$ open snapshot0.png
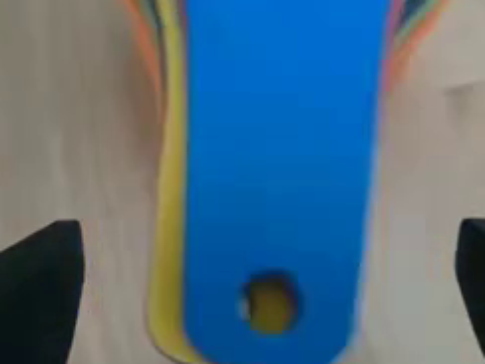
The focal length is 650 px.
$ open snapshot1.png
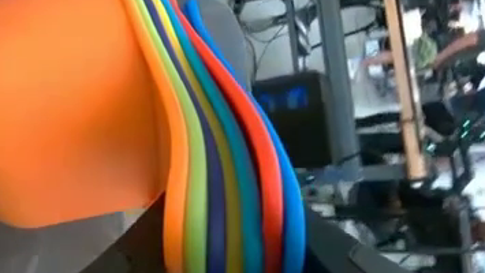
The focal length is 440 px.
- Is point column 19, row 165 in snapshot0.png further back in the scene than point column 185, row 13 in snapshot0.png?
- Yes.
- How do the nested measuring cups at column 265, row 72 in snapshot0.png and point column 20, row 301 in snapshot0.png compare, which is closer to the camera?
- Point column 20, row 301 in snapshot0.png.
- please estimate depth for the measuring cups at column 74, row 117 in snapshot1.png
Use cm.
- 11.2 centimetres.
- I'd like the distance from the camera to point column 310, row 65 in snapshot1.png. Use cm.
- 270.5 centimetres.
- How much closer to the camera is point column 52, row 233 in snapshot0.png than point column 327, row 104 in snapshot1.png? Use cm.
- 216.8 centimetres.
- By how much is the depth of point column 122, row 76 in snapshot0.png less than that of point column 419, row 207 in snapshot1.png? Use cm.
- 245.4 centimetres.
